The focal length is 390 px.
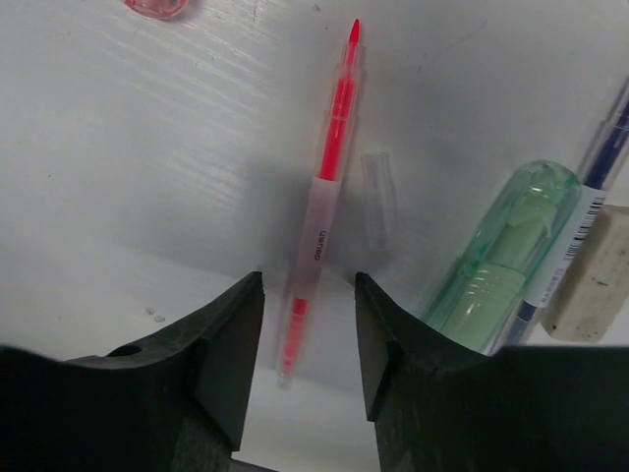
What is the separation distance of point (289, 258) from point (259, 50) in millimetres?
72

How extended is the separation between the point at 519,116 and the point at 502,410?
108 mm

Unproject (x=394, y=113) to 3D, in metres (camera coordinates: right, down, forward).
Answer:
(0.022, -0.037, 0.120)

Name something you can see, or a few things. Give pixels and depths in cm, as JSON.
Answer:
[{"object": "thin pink pen", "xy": [329, 167], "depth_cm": 12.5}]

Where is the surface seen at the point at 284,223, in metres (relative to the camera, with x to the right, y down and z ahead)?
(-0.014, -0.003, 0.139)

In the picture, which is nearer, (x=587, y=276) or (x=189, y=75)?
(x=189, y=75)

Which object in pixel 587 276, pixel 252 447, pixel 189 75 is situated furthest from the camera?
pixel 252 447

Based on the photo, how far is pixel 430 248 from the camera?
0.142 m

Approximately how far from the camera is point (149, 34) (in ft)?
0.362

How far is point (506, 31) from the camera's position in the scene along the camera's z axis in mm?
108

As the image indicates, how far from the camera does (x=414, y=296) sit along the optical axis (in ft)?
0.503

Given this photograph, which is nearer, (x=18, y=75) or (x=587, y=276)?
(x=18, y=75)

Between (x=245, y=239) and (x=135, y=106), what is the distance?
5.6 centimetres

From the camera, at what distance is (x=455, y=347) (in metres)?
0.080

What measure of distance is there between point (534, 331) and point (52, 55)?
199 mm

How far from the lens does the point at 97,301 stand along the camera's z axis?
0.516 ft

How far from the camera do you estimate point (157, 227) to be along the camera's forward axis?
141 mm

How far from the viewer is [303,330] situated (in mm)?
163
